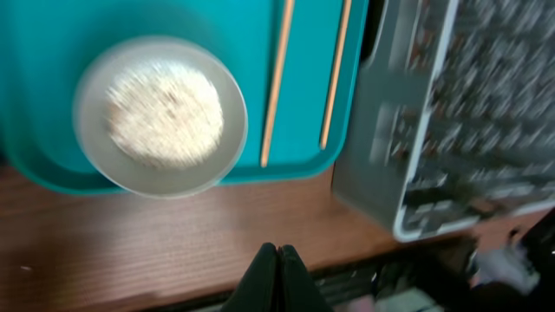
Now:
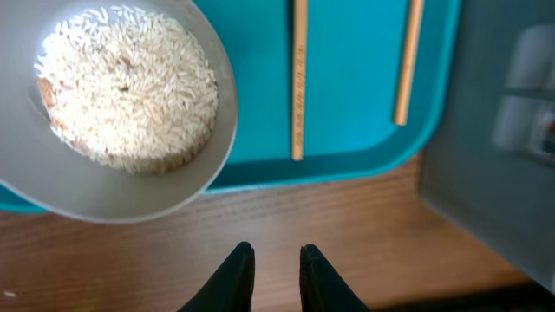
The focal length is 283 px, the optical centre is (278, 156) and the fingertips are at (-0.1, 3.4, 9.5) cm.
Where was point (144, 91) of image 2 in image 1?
[182, 117]
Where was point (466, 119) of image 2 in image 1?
[357, 147]
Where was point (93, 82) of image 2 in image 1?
[150, 109]
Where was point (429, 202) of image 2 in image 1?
[338, 196]
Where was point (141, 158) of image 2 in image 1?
[170, 160]
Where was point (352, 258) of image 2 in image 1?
[290, 235]
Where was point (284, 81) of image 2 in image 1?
[260, 118]
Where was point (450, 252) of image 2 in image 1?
[348, 231]
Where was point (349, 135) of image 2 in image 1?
[294, 153]
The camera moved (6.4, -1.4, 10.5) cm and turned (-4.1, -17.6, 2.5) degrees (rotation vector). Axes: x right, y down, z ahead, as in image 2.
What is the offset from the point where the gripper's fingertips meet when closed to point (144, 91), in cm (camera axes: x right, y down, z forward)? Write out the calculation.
Match in image 1: (182, 117)
Lens distortion: small
Corrected for the turn = (182, 117) rotated by (4.1, 17.6, -2.5) degrees = (270, 101)
Shift in x = 270 − 144 = 126 px
Pixels from centre = 270 − 278 = -8 px
Depth = (focal length × move right − pixels from centre × move ahead) / shift = (283 × 6.4 − (-8) × 10.5) / 126 = (1811.2 − (-84)) / 126 = 1895.2 / 126 = 15.0 cm
Right of the camera = (x − centre x) × depth / focal length = (144 − 278) × 15.0 / 283 = -7.1 cm
Down from the camera = (y − centre y) × depth / focal length = (91 − 156) × 15.0 / 283 = -3.4 cm
Offset = (right, down, depth) − fingertips = (-7.1, -3.4, 15.0) − (-0.1, 3.4, 9.5) = (-7.0, -6.8, 5.5) cm
Is that point where the fingertips would close? no
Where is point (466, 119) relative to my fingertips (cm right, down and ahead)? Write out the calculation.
Match in image 1: (357, 147)
Lens distortion: small
Corrected for the turn = (357, 147) rotated by (4.1, 17.6, -2.5) degrees = (463, 117)
Shift in x = 463 − 466 = -3 px, too small to triangulate
Depth ≈ 17.3 cm
Right of the camera ≈ 11.7 cm
Down from the camera ≈ -2.3 cm
Offset = (right, down, depth) − fingertips = (11.7, -2.3, 17.3) − (-0.1, 3.4, 9.5) = (11.8, -5.7, 7.8) cm
Is that point where the fingertips would close? no
